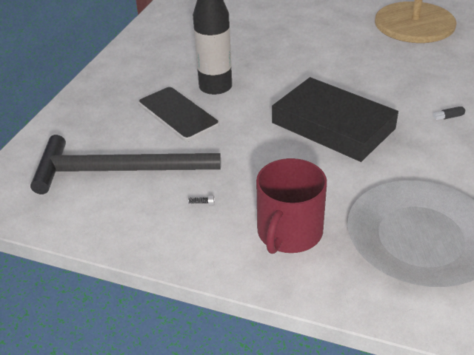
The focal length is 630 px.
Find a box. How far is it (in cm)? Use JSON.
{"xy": [335, 118], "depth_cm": 98.1}
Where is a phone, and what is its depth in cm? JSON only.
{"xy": [178, 114], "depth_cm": 105.3}
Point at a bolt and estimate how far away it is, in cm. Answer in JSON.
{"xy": [202, 200], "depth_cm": 88.9}
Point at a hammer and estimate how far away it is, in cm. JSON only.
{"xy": [112, 163], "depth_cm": 94.2}
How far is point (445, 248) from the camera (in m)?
0.81
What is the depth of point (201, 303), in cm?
79.1
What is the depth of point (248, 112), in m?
1.06
